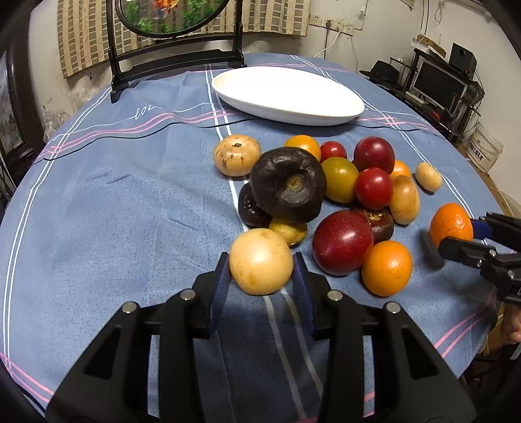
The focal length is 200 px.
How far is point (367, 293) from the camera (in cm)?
11.2
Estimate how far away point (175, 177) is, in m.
0.179
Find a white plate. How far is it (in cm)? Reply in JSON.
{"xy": [281, 94], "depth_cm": 31.2}
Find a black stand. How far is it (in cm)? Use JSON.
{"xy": [122, 80], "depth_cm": 35.1}
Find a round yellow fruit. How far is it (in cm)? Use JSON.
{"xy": [261, 259], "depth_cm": 10.0}
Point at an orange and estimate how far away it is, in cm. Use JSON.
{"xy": [387, 266], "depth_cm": 10.2}
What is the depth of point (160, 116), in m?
0.244
